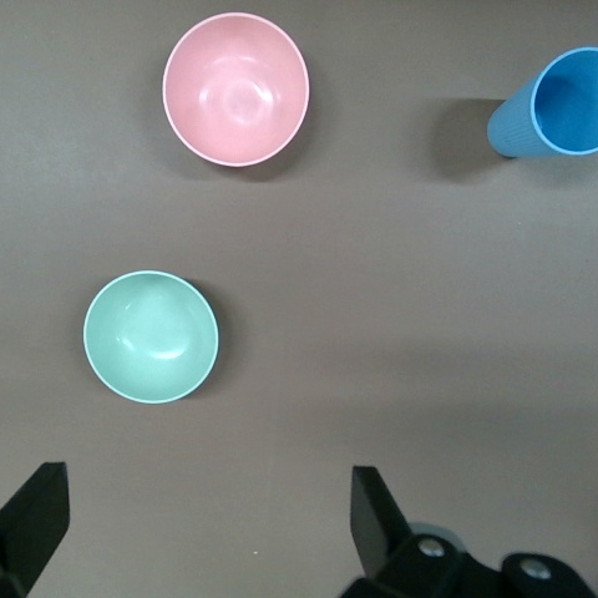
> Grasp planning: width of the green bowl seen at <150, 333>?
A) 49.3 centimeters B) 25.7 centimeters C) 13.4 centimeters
C
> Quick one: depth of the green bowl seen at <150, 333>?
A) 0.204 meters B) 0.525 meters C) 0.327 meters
B
